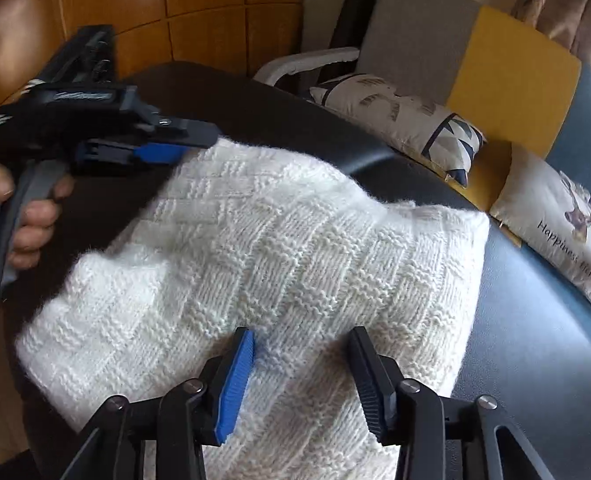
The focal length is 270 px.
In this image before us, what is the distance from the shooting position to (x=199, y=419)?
0.206 ft

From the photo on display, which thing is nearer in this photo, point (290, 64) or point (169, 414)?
point (169, 414)

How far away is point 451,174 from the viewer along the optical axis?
57.0cm

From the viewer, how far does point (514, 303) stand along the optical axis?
20.8 centimetres

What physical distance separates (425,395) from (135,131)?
0.18 metres

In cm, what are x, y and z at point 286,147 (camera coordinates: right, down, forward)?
(-1.2, -12.4, 35.3)

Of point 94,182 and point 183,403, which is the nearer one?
point 183,403

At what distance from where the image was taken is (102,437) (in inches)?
1.82

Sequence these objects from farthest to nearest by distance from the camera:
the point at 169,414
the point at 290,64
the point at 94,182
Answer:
the point at 290,64 > the point at 94,182 > the point at 169,414

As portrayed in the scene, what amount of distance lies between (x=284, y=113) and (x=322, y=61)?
520mm

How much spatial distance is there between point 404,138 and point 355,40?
56.8 centimetres

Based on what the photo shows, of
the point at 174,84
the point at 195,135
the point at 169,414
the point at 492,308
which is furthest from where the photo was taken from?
the point at 174,84

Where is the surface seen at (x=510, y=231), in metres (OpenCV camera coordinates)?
(0.538, -0.038, 0.528)

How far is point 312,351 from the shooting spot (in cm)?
11.6

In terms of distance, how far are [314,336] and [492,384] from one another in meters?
0.18

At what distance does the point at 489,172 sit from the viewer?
66.4 cm

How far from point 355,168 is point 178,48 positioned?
1.02 metres

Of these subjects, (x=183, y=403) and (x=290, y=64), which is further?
(x=290, y=64)

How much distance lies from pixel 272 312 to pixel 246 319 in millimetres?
13

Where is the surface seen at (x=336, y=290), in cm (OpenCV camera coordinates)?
(1.9, 2.4, 12.6)

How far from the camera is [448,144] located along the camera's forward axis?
574 mm

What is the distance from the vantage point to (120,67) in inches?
27.28

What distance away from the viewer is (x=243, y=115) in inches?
16.63
